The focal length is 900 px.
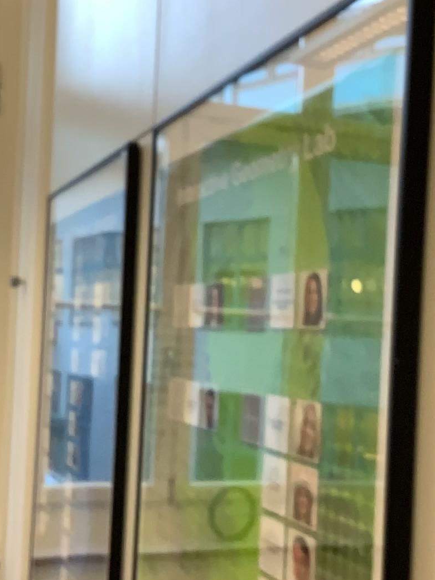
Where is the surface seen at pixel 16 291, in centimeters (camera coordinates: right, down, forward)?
(-65, 1, 290)

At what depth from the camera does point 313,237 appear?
1184mm

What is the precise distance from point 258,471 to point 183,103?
2.53ft

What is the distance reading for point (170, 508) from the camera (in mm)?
1607

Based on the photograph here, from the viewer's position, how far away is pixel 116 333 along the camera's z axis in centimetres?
197

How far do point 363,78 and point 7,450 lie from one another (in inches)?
87.1

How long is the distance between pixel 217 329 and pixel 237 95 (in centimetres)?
37

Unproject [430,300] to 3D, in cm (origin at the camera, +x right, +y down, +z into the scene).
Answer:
(23, 1, 97)

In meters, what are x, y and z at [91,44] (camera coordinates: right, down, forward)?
(-0.33, -0.64, 2.39)

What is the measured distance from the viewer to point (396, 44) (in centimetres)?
102

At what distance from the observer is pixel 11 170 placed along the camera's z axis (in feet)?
10.5

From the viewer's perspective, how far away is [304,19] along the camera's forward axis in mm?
1259

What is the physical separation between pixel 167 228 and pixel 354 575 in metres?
0.86

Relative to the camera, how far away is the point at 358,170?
42.2 inches

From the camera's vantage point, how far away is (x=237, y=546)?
4.32 feet

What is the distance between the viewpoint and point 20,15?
324 centimetres
